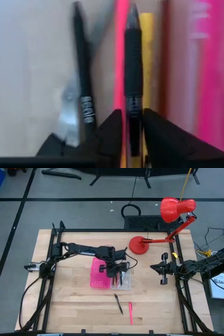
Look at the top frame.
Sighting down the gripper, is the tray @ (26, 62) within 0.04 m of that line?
Nope
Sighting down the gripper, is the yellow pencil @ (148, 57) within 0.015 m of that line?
Nope
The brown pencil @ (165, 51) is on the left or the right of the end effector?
right
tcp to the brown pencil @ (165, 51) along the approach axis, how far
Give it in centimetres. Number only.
2.2
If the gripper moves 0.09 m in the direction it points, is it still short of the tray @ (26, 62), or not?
Nope
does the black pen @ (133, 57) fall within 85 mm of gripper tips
Yep
